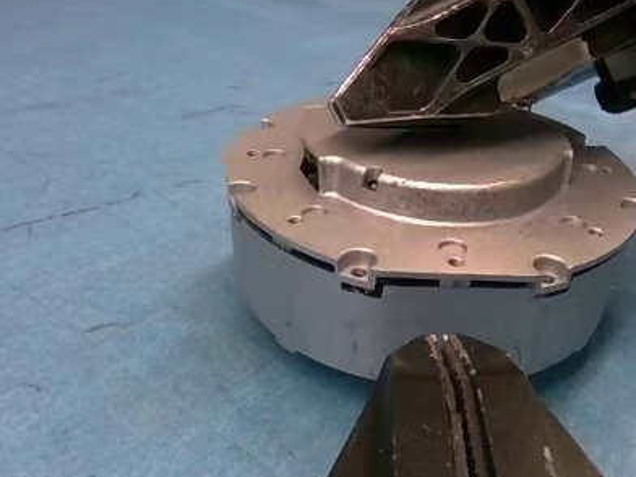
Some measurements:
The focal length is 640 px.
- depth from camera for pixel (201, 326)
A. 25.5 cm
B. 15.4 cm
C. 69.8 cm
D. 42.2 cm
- B.
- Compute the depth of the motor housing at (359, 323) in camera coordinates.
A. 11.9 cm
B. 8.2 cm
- A.
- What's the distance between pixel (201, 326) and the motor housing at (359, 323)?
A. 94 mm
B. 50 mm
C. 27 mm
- B.
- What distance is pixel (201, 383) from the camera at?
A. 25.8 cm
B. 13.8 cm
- B.
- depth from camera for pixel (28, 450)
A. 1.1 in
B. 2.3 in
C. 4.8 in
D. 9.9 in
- C.
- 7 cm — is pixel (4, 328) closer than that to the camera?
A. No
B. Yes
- A.
